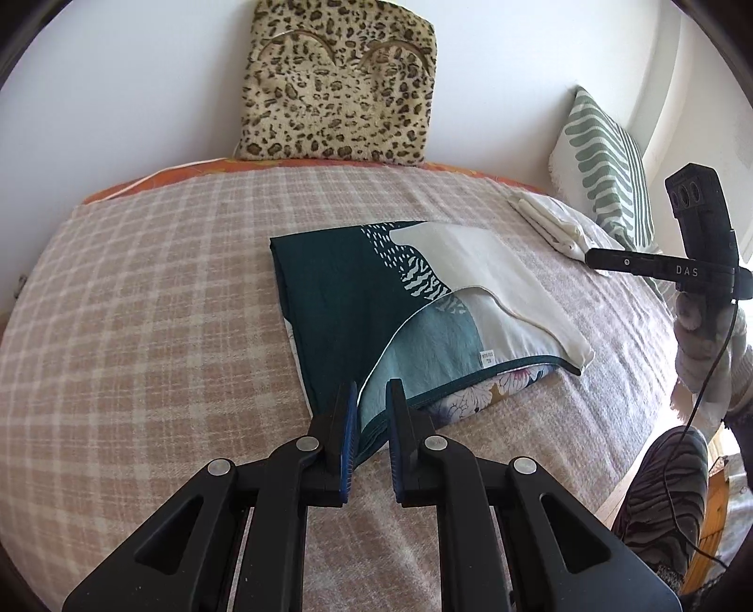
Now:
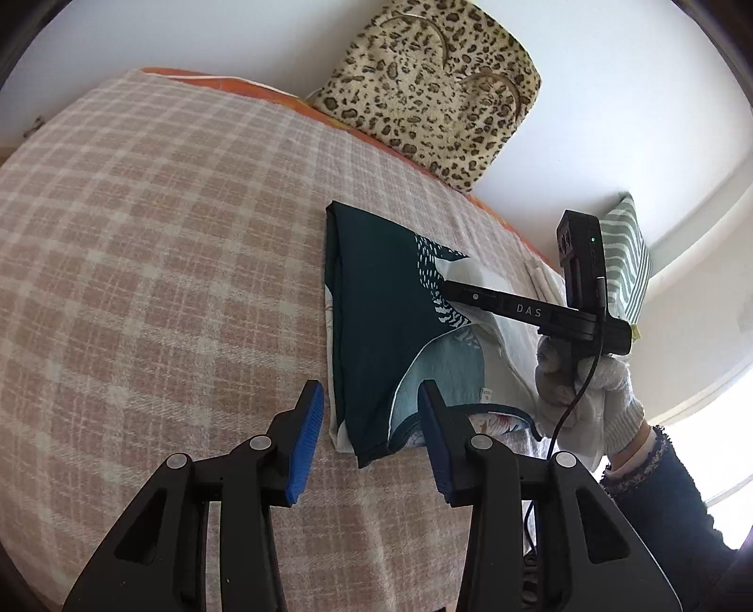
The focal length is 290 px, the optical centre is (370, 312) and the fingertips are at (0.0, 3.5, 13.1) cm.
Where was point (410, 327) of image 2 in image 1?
[376, 319]
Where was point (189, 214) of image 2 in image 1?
[156, 309]
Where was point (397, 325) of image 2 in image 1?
[360, 324]
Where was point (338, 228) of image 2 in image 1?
[279, 260]
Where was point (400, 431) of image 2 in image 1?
[367, 434]
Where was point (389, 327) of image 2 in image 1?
[352, 330]
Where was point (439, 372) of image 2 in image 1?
[420, 352]
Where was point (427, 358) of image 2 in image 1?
[406, 341]
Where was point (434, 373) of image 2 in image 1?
[414, 355]
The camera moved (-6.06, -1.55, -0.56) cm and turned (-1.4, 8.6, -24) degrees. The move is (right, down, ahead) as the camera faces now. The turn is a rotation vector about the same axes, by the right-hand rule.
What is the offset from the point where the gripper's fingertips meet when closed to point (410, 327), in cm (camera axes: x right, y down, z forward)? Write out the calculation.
Same point in image 1: (376, 319)
Lens distortion: small
Corrected for the turn = (376, 319) rotated by (1.4, -8.6, 24) degrees = (332, 305)
Disparity in x = 332 - 410 = -78 px
Pixels from centre = 332 - 370 = -38 px
Depth = (focal length · move right - pixels from centre · move ahead) / disparity = (290 · (-6.06) - (-38) · (-0.56)) / (-78) = (-1757.4 - 21.28) / (-78) = -1778.68 / (-78) = 22.8 cm
Right of the camera = (x - centre x) · depth / focal length = (410 - 370) · 22.8 / 290 = 3.1 cm
Down from the camera = (y - centre y) · depth / focal length = (327 - 312) · 22.8 / 290 = 1.2 cm
Offset = (right, down, depth) - fingertips = (3.1, 1.2, 22.8) - (0.0, 3.5, 13.1) = (3.1, -2.3, 9.7) cm
Between the fingers? no
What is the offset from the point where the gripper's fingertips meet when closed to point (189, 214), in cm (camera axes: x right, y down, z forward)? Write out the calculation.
Same point in image 1: (156, 309)
Lens distortion: too large to triangulate
Depth by eye ≈ 17.9 cm
Right of the camera ≈ -13.7 cm
Down from the camera ≈ -7.4 cm
Offset = (right, down, depth) - fingertips = (-13.7, -7.4, 17.9) - (0.0, 3.5, 13.1) = (-13.7, -10.9, 4.8) cm
Between the fingers? no
